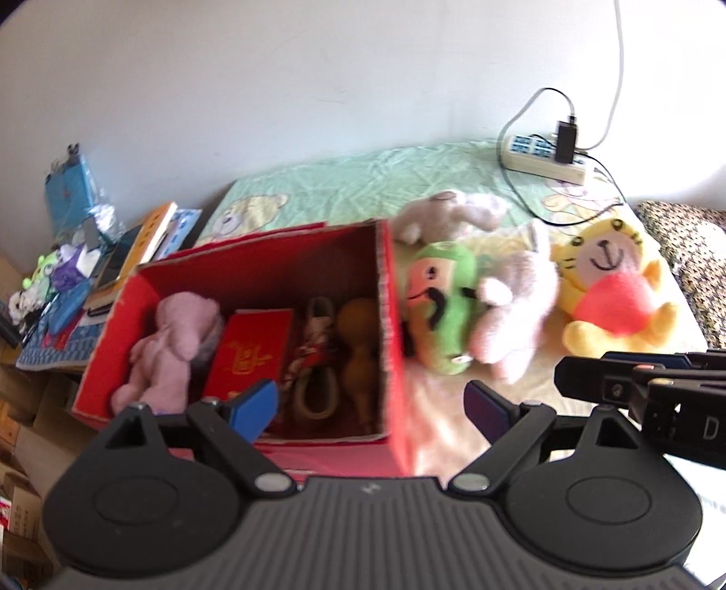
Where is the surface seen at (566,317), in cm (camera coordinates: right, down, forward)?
(20.9, 1.7, 32.8)

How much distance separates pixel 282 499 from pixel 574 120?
1.915 ft

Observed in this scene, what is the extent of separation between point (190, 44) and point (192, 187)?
0.357 m

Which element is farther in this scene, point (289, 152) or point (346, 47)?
point (289, 152)

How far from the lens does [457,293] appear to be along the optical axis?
299mm

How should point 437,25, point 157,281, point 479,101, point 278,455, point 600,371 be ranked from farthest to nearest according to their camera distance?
1. point 479,101
2. point 437,25
3. point 157,281
4. point 278,455
5. point 600,371

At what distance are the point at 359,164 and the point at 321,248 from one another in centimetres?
38.8

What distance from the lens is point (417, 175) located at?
1.839 ft

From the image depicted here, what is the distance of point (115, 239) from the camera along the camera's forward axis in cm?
67.4

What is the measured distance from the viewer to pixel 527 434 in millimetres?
76

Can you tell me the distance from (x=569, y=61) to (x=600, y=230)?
1.440 ft

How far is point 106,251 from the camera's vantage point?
66.6 centimetres

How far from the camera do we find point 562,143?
1.439ft

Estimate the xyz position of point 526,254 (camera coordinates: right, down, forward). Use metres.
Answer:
(0.144, -0.045, 0.299)

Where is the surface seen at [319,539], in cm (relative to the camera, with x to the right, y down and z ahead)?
(-0.9, 3.9, 4.5)

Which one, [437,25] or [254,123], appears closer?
[437,25]

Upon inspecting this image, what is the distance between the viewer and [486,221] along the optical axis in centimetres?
35.1

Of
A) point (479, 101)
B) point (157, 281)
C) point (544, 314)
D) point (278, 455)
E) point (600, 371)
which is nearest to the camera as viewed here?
point (600, 371)

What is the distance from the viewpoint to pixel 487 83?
0.520 m

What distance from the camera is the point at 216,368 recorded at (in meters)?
0.309

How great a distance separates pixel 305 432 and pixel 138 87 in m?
0.773

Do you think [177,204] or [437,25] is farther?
[177,204]

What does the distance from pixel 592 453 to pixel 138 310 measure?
0.408m
